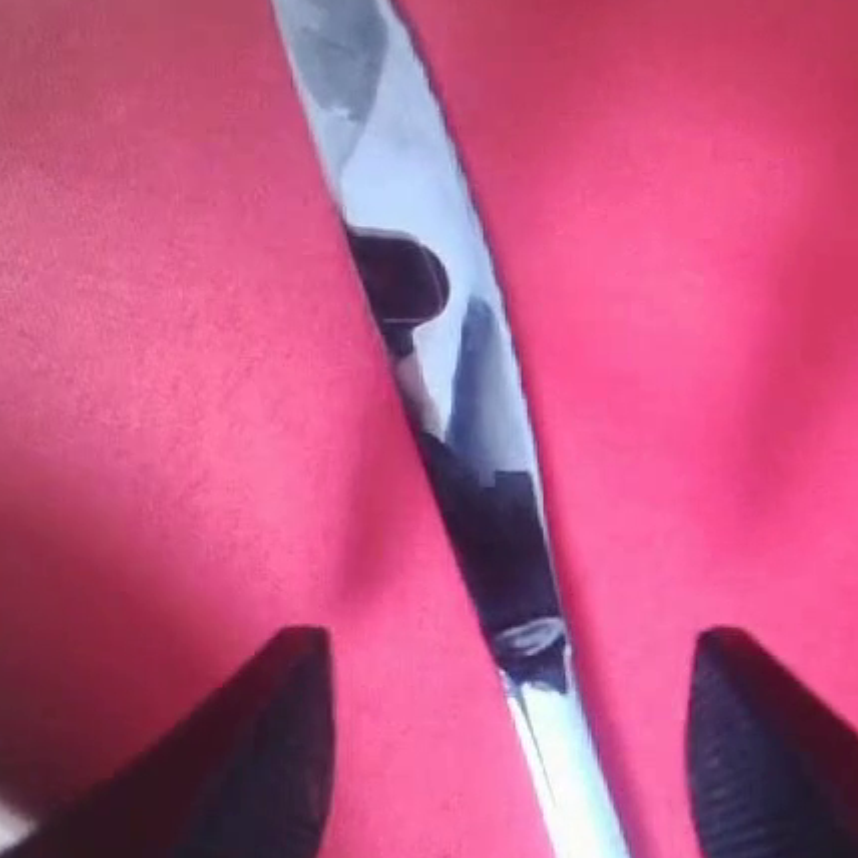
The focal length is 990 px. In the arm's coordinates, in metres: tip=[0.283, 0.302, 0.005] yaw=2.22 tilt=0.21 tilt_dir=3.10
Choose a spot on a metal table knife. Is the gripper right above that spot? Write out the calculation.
Metal table knife: at (393, 173)
Going straight down, the gripper lands at: (496, 635)
Error right in the picture ~ -0.014 m
Error up in the picture ~ 0.063 m
Picture right, in the arm's axes = (cos(yaw), sin(yaw)) = (cos(2.22), sin(2.22)) = (-0.605, 0.797)
Picture up, in the arm's axes = (-sin(yaw), cos(yaw)) = (-0.797, -0.605)
Move = error right * picture right + error up * picture up = -0.014 * (-0.605, 0.797) + 0.063 * (-0.797, -0.605) = (-0.042, -0.049) m
New position = tip + move = (0.283, 0.302) + (-0.042, -0.049) = (0.241, 0.253) m
Distance to move = sqrt((-0.042)**2 + (-0.049)**2) = 0.065 m
Lined up (within 0.02 m)? 0.065 >= 0.02, so no
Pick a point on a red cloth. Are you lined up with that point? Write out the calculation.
Red cloth: at (820, 237)
Going straight down, the gripper lands at: (496, 635)
Error right in the picture ~ 0.045 m
Error up in the picture ~ 0.056 m
Picture right, in the arm's axes = (cos(yaw), sin(yaw)) = (cos(2.22), sin(2.22)) = (-0.605, 0.797)
Picture up, in the arm's axes = (-sin(yaw), cos(yaw)) = (-0.797, -0.605)
Move = error right * picture right + error up * picture up = 0.045 * (-0.605, 0.797) + 0.056 * (-0.797, -0.605) = (-0.072, 0.002) m
New position = tip + move = (0.283, 0.302) + (-0.072, 0.002) = (0.211, 0.304) m
Distance to move = sqrt((-0.072)**2 + 0.002**2) = 0.072 m
Lined up (within 0.02 m)? 0.072 >= 0.02, so no
